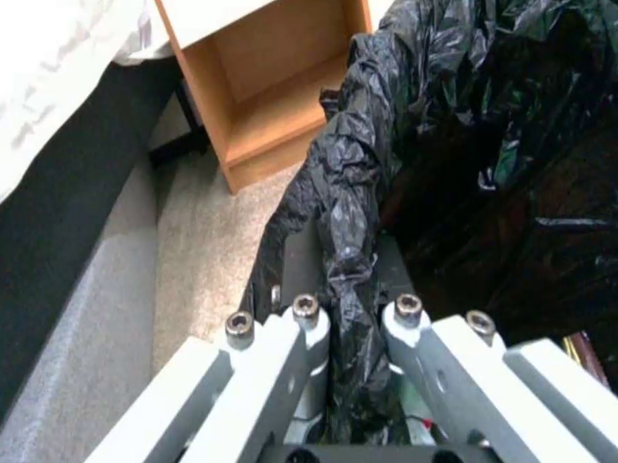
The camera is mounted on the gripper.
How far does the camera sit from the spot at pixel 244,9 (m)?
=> approximately 0.635 m
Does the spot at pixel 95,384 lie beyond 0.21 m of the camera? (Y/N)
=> Y
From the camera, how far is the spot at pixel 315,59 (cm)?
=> approximately 99.2 cm
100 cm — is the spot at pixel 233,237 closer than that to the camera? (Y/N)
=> Y
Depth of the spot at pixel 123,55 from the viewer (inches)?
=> approximately 22.5 in
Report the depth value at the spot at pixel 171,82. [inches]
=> approximately 33.1 in
